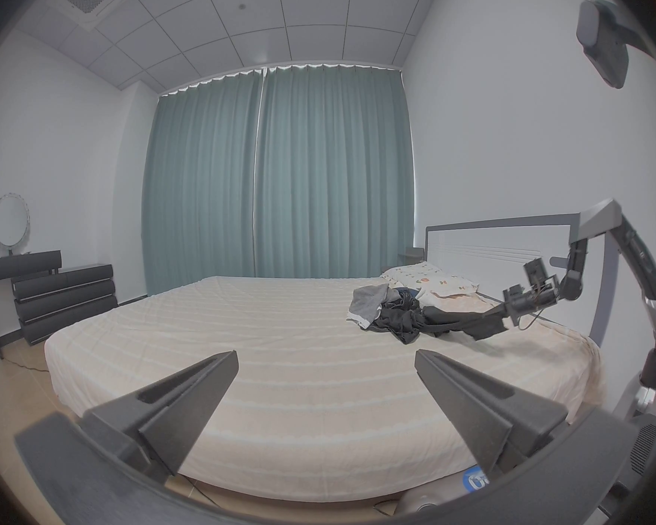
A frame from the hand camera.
Query: Give me the depth of pixel (247, 132). In centimetres, please. Tell me briefly.
Result: Looks like 179 cm.
Query: How far are pixel (244, 236) and pixel (342, 230) from each other (centimetres)? Tell me briefly.
Result: Roughly 103 cm.
Query: What distance is pixel (223, 150) from the camera at (centimetres)? Tell me briefly.
Result: Looks like 180 cm.
Query: Pixel (428, 318) further away than pixel (339, 252)? Return a boolean.
Result: false
Query: Work out how far pixel (244, 236) is from the camera's viewpoint. In centimetres, please. Tell me briefly.
Result: 194 cm, roughly.
